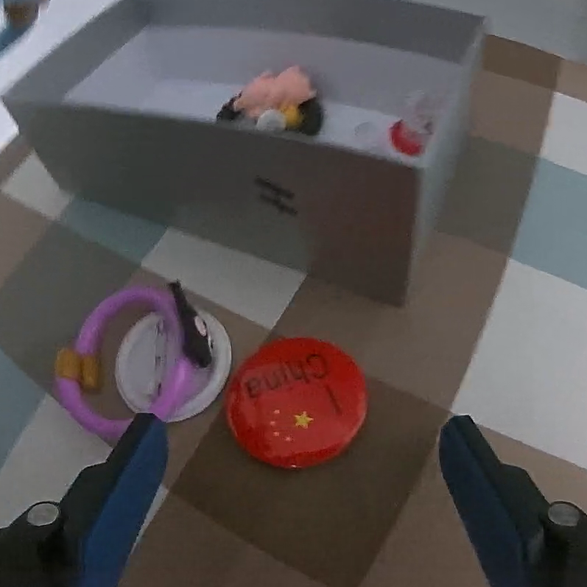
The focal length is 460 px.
1. Width of the red disc seen at [296, 405] please. Tell me briefly.
Just about 40 millimeters.
2. I want to know how far the white disc seen at [145, 352] is from the camera. Tell me briefly.
I'd say 150 millimeters.
3. i need the depth for the red disc seen at [296, 405]
Tell me briefly.
130 millimeters or so.
